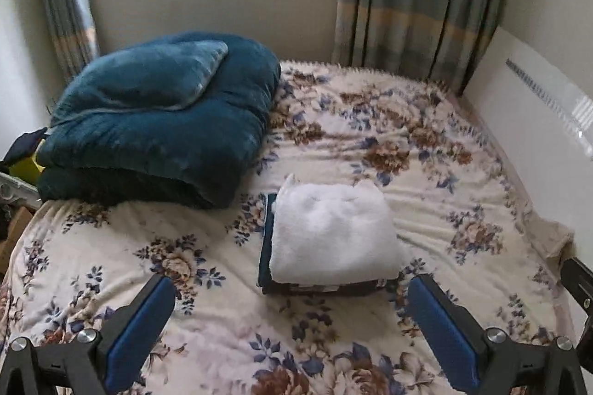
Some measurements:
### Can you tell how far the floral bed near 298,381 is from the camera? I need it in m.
0.566 metres.

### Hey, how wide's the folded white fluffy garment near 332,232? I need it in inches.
12.0 inches.

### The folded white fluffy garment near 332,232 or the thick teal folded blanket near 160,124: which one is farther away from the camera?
The thick teal folded blanket.

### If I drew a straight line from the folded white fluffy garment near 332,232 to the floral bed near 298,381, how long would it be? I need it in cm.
38.3 centimetres.

